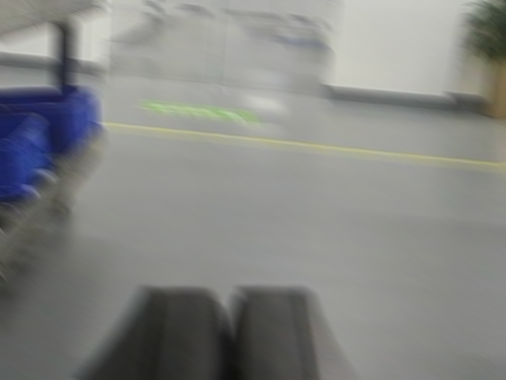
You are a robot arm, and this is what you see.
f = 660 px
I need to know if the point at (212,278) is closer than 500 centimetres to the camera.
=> yes
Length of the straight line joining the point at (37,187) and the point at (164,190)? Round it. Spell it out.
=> one hundred seven centimetres
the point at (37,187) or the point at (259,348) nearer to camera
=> the point at (259,348)
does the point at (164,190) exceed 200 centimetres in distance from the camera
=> yes
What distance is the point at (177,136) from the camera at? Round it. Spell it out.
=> three hundred seventy-four centimetres
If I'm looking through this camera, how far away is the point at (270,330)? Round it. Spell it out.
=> eleven centimetres
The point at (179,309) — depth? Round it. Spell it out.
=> eleven centimetres
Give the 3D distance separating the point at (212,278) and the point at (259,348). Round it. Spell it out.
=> two hundred six centimetres
